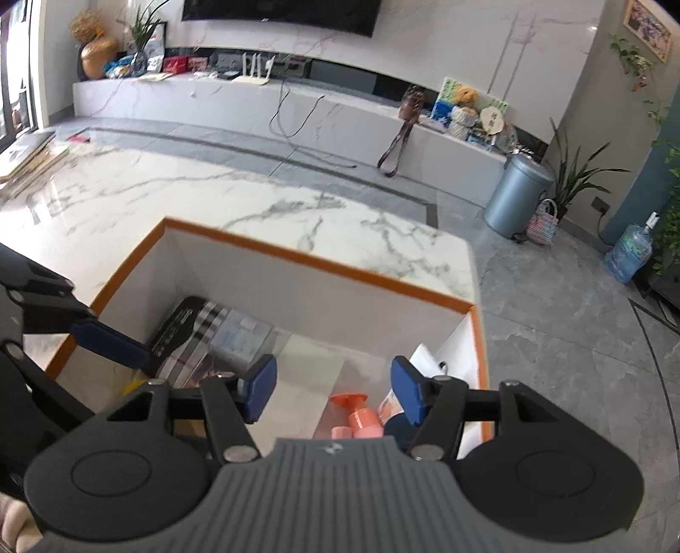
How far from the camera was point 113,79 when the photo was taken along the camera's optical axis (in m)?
1.446

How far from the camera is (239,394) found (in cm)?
9.1

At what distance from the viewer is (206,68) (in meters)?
1.577

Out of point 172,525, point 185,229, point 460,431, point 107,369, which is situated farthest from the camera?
point 185,229

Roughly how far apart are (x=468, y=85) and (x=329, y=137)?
2.770 feet

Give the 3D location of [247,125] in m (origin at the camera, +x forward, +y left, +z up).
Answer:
(1.594, 0.498, 0.908)

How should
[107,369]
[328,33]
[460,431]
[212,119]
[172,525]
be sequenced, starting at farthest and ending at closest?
[212,119], [328,33], [107,369], [460,431], [172,525]

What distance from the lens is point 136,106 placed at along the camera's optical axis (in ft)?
5.149

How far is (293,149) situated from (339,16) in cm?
80.4

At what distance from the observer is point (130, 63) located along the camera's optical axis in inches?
56.42

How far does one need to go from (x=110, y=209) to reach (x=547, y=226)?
6.053 feet

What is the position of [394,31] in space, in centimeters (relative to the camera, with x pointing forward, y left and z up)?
(127.4, -31.5, 135.4)

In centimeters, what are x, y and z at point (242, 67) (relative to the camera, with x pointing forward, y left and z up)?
(151.4, 55.1, 129.9)

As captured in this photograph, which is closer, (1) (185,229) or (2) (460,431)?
(2) (460,431)

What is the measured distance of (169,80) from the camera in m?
1.438

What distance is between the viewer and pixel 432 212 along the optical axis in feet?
4.720

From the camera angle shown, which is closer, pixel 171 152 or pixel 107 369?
pixel 107 369

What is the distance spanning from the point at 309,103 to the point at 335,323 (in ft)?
4.972

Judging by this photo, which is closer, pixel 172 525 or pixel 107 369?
pixel 172 525

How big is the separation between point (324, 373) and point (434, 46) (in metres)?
1.772

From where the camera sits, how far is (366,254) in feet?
1.510

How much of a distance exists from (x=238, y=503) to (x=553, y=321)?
4.622 feet

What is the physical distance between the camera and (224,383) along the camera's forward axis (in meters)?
0.090
